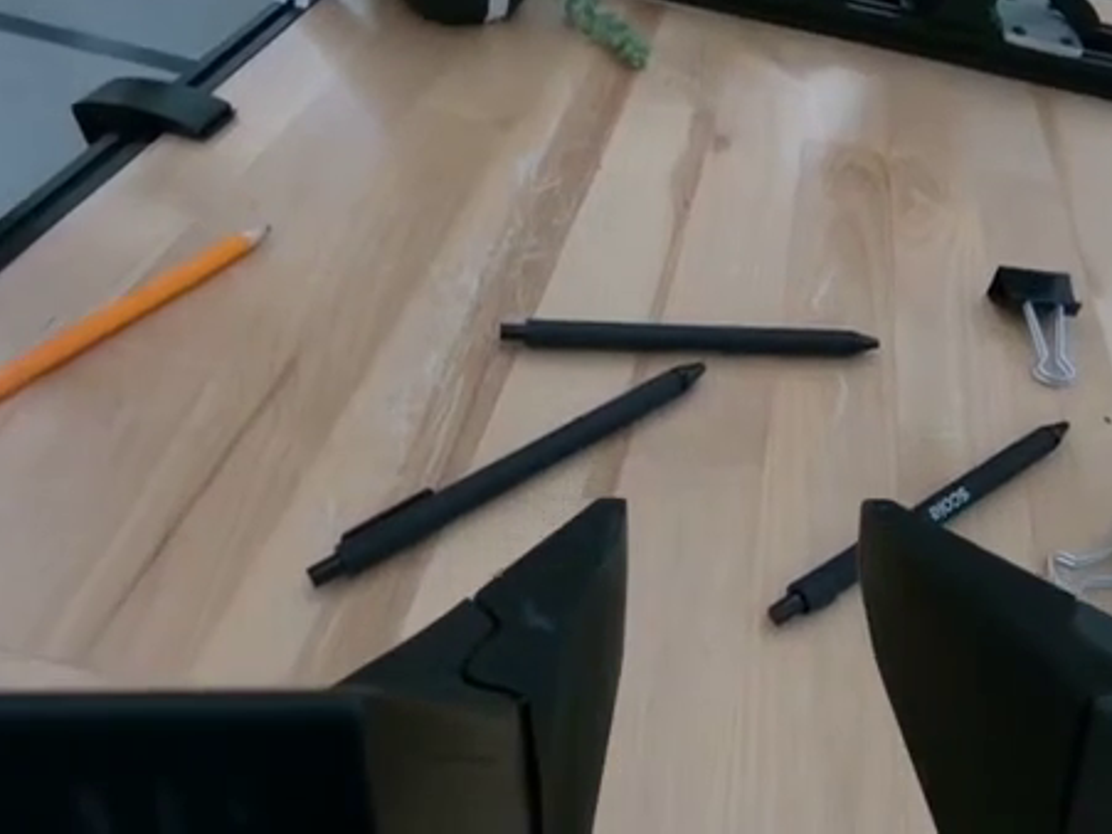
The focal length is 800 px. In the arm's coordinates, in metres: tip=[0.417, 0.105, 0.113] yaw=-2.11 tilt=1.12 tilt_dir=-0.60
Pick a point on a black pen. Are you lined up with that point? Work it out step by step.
Black pen: pixel (395, 529)
Going straight down, the gripper lands at: (650, 803)
Error right in the image ≈ -0.076 m
Error up in the image ≈ 0.068 m
Image right, in the arm's axes = (cos(yaw), sin(yaw)) = (cos(-2.11), sin(-2.11)) = (-0.513, -0.858)
Image up, in the arm's axes = (-sin(yaw), cos(yaw)) = (0.858, -0.513)
Move = error right × image right + error up × image up = -0.076 × (-0.513, -0.858) + 0.068 × (0.858, -0.513) = (0.097, 0.030) m
Goal = tip + move = (0.417, 0.105) + (0.097, 0.030) = (0.514, 0.135) m
Length of the move = √(0.097² + 0.030²) = 0.102 m
Lined up (within 0.02 m)? 0.102 ≥ 0.02, so no
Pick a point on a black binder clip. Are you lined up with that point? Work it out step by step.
Black binder clip: pixel (1031, 292)
Going straight down, the gripper lands at: (650, 803)
Error right in the image ≈ 0.158 m
Error up in the image ≈ 0.202 m
Image right, in the arm's axes = (cos(yaw), sin(yaw)) = (cos(-2.11), sin(-2.11)) = (-0.513, -0.858)
Image up, in the arm's axes = (-sin(yaw), cos(yaw)) = (0.858, -0.513)
Move = error right × image right + error up × image up = 0.158 × (-0.513, -0.858) + 0.202 × (0.858, -0.513) = (0.092, -0.239) m
Goal = tip + move = (0.417, 0.105) + (0.092, -0.239) = (0.509, -0.134) m
Length of the move = √(0.092² + (-0.239)²) = 0.256 m
Lined up (within 0.02 m)? 0.256 ≥ 0.02, so no
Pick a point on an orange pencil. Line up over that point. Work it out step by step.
Orange pencil: pixel (104, 324)
Going straight down, the gripper lands at: (650, 803)
Error right in the image ≈ -0.188 m
Error up in the image ≈ 0.138 m
Image right, in the arm's axes = (cos(yaw), sin(yaw)) = (cos(-2.11), sin(-2.11)) = (-0.513, -0.858)
Image up, in the arm's axes = (-sin(yaw), cos(yaw)) = (0.858, -0.513)
Move = error right × image right + error up × image up = -0.188 × (-0.513, -0.858) + 0.138 × (0.858, -0.513) = (0.215, 0.091) m
Goal = tip + move = (0.417, 0.105) + (0.215, 0.091) = (0.632, 0.196) m
Length of the move = √(0.215² + 0.091²) = 0.233 m
Lined up already (within 0.02 m)? 0.233 ≥ 0.02, so no
